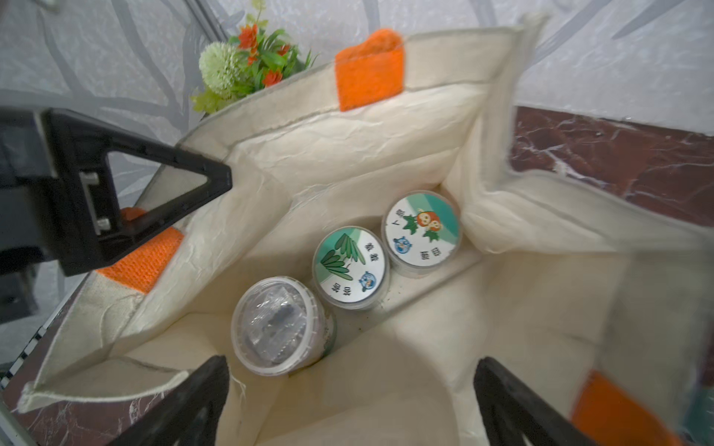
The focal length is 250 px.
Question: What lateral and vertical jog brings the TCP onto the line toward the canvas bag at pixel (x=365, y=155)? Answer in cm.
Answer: 1.2 centimetres right and 4.3 centimetres up.

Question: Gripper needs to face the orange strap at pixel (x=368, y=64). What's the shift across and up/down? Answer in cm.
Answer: Jog 0.9 centimetres right and 10.0 centimetres up.

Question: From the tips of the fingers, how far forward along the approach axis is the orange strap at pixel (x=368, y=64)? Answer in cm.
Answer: Something like 9.9 centimetres.

